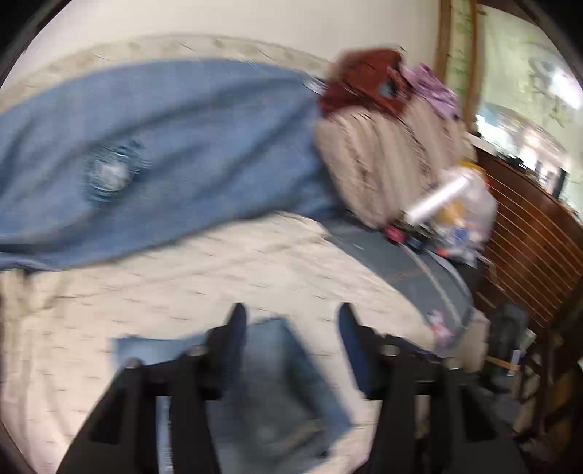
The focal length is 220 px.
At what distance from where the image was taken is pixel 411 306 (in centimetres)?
36.8

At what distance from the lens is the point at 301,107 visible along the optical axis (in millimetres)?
537

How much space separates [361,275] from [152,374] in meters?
0.403

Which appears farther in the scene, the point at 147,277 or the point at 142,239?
the point at 142,239

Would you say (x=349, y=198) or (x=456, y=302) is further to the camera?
(x=349, y=198)

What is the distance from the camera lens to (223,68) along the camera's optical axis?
16.03 inches

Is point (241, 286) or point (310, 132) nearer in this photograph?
point (241, 286)

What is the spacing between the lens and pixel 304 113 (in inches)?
21.67

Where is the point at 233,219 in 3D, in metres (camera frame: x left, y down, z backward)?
(0.124, -0.068, -0.469)

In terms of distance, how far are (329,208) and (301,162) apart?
0.167 m

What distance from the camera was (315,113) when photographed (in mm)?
571

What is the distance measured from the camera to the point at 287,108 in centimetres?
51.2

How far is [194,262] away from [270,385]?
26.2 centimetres

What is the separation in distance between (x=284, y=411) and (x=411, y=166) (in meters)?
0.626

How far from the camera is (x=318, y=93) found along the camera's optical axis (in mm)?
558

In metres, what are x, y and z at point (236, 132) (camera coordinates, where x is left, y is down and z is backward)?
(0.128, -0.280, -0.466)

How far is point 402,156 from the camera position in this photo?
1.643ft
